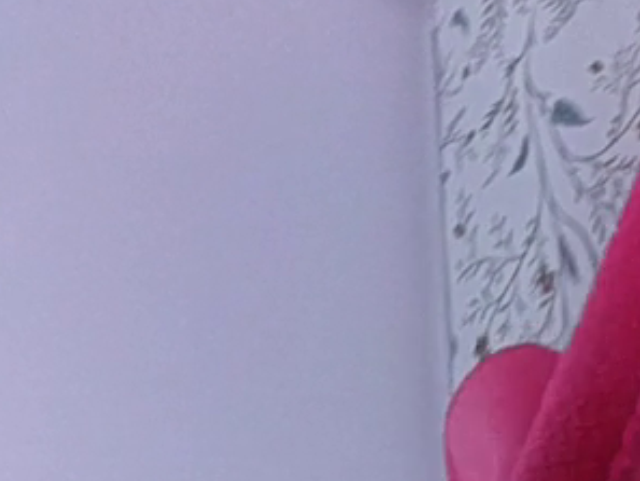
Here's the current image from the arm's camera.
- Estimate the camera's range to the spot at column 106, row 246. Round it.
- 0.43 metres
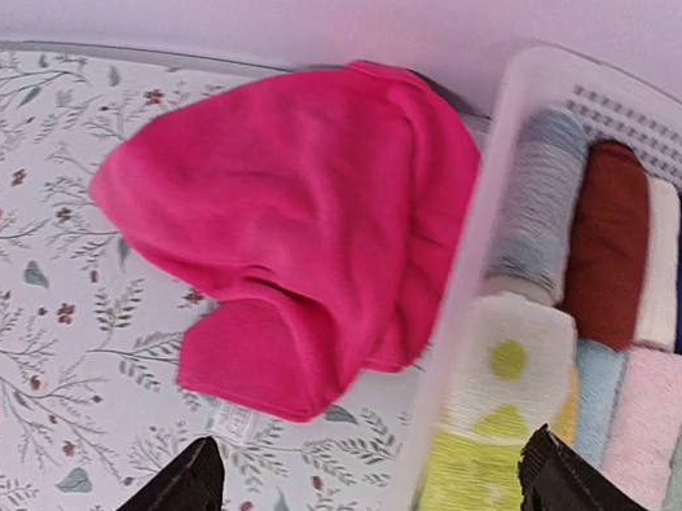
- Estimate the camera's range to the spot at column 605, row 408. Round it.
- 0.21 metres
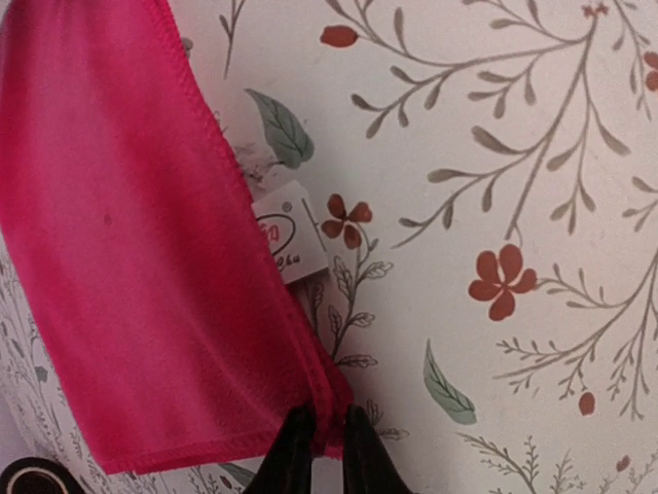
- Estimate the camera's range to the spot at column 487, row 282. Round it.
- 0.09 metres
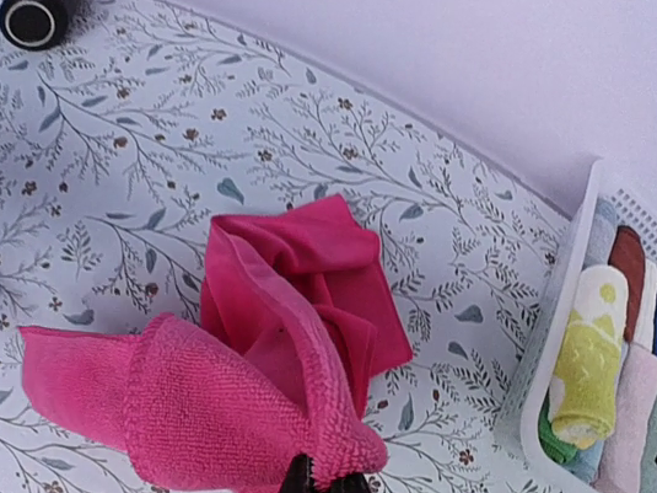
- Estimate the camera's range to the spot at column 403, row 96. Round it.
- 0.49 metres
